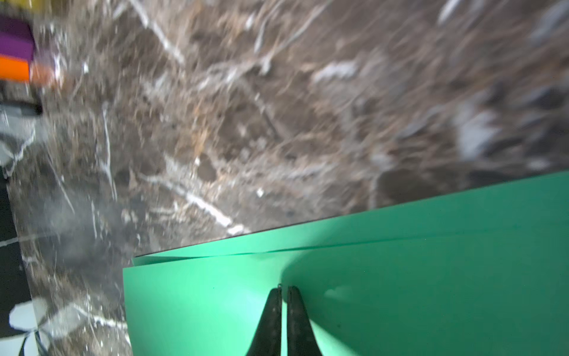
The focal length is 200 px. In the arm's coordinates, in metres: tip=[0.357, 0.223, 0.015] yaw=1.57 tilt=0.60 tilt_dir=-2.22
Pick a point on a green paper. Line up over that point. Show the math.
Green paper: pixel (455, 284)
Going straight down, the gripper lands at: (285, 291)
Gap right in the image: about 0.063 m
Gap up in the image: about 0.023 m
Image right, in the arm's axes = (cos(yaw), sin(yaw)) = (cos(1.57), sin(1.57)) = (0.001, 1.000)
Image up, in the arm's axes = (-sin(yaw), cos(yaw)) = (-1.000, 0.001)
Move = gap right * image right + gap up * image up = 0.063 * (0.001, 1.000) + 0.023 * (-1.000, 0.001) = (-0.023, 0.063) m
Target = tip + move = (0.357, 0.223) + (-0.023, 0.063) = (0.334, 0.286) m
Length of the move = sqrt((-0.023)^2 + 0.063^2) = 0.067 m
Lined up already (within 0.02 m)? 0.067 >= 0.02, so no
